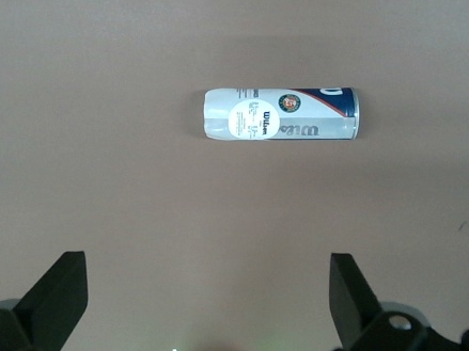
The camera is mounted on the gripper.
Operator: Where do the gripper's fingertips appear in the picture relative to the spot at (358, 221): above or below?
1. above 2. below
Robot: 2
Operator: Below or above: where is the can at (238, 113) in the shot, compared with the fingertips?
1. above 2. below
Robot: 1
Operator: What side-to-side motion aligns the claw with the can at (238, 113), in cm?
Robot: Right by 1.6 centimetres.
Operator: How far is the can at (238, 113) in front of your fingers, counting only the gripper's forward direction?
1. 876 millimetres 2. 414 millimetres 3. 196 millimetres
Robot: 2
